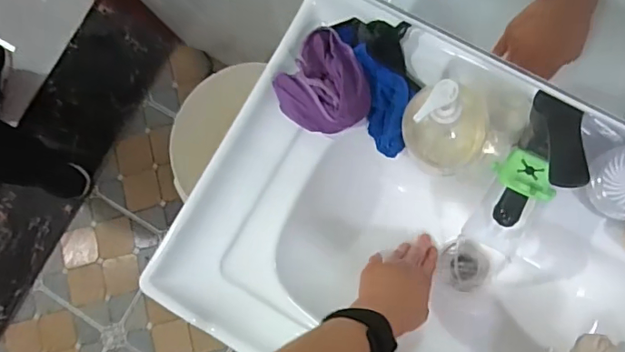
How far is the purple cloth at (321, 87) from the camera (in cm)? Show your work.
Edge pixels: (299, 52), (366, 118)
Actual size ≈ 10.0 cm
Apparent size = √((366 − 299)² + (118 − 52)²) = 94 px
Focal length ≈ 510 px
Depth = focal length × actual size ÷ apparent size = 510 × 10.0 ÷ 94 = 54.3 cm
